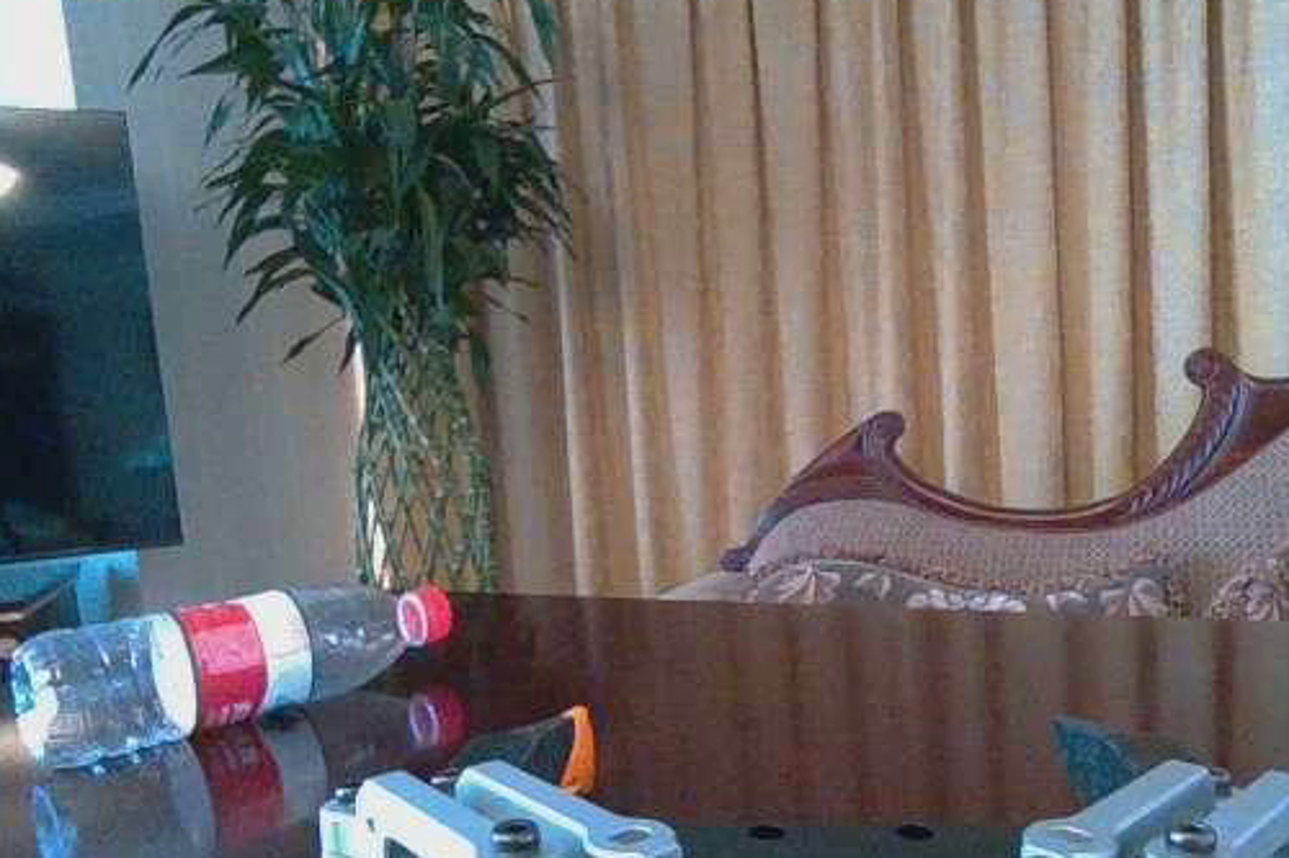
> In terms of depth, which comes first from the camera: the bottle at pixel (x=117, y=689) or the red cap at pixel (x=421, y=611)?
the bottle
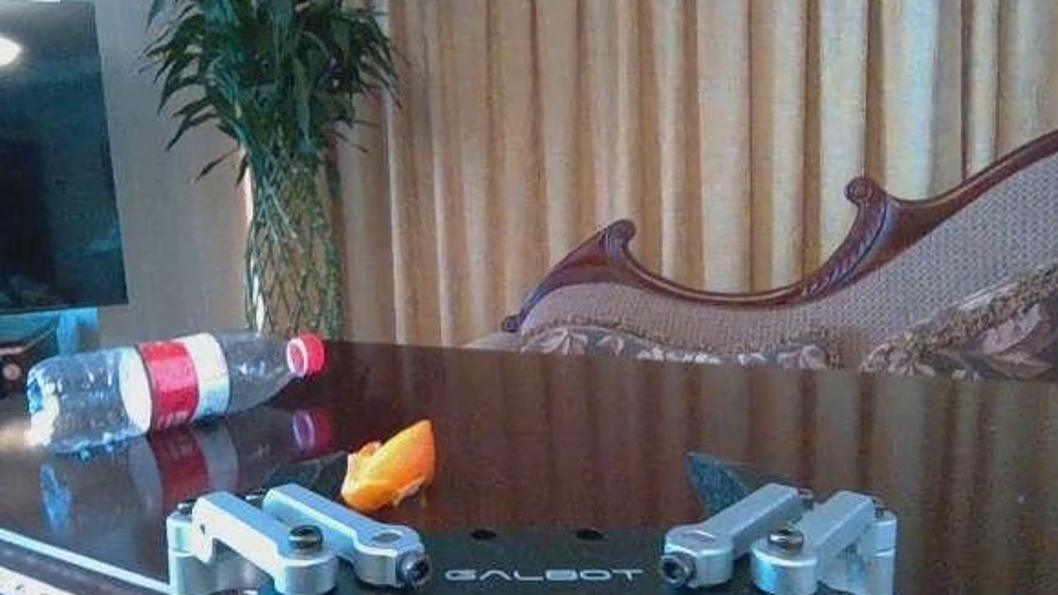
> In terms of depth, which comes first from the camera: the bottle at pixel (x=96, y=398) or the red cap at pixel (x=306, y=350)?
the bottle
